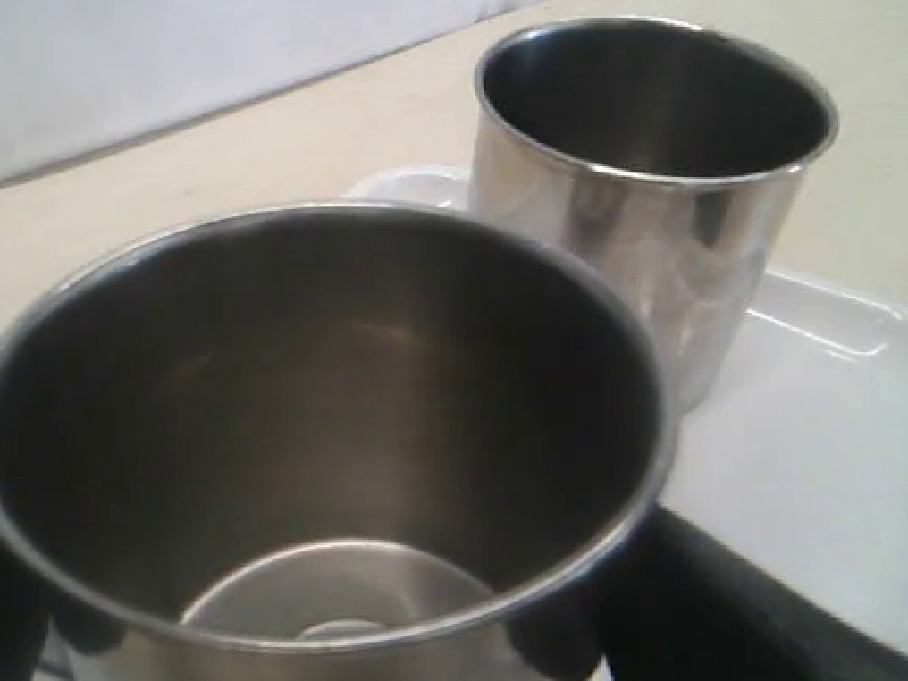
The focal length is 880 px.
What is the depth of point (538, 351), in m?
0.125
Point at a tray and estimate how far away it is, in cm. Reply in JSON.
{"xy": [796, 469], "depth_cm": 22.3}
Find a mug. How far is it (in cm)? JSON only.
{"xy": [649, 147], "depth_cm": 24.2}
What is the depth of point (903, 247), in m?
0.294
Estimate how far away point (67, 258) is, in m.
0.282
